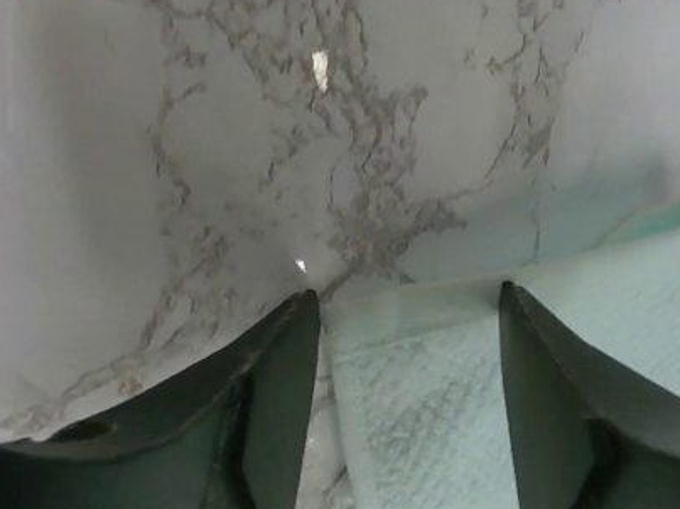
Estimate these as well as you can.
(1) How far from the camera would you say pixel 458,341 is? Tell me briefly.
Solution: It's 16.8 cm away.
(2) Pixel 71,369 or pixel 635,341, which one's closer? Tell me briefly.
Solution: Pixel 71,369.
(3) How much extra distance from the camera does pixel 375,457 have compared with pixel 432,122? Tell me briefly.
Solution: About 3.5 cm further away.
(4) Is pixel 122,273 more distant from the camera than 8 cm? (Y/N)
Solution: Y
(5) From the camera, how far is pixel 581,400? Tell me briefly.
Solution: It's about 8.4 cm away.
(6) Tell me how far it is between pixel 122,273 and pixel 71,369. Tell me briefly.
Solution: ~2.4 cm
